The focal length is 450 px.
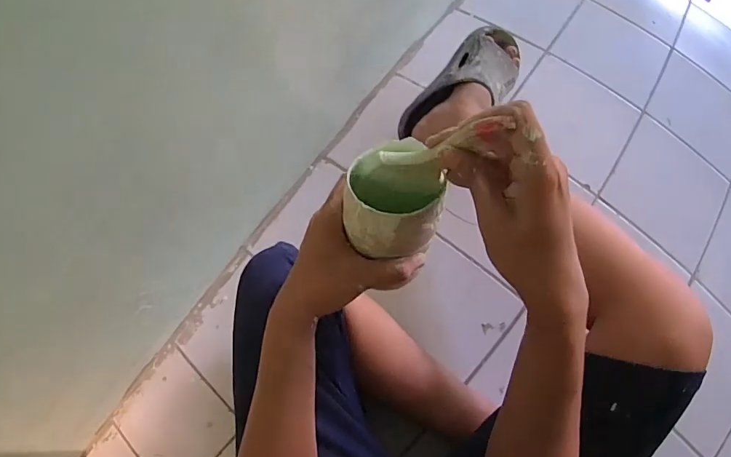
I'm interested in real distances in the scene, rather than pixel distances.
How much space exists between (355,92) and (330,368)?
0.47 metres

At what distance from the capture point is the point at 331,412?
485 mm

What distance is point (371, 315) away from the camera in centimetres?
54.3

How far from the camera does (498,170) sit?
0.31 metres

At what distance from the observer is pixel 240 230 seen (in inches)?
29.07

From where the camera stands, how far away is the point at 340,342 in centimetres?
52.4

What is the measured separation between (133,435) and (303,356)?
52.5cm

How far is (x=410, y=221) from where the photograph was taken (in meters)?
0.36

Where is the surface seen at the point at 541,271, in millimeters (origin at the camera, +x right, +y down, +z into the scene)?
(117, 25, 279)

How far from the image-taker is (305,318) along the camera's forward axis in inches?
16.05

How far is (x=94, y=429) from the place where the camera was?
694 mm

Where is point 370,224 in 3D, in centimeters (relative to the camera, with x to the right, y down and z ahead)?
(0.4, -0.3, 36.7)

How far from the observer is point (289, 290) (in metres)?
0.41

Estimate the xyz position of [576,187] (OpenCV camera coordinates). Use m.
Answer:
(0.351, -0.073, 0.683)
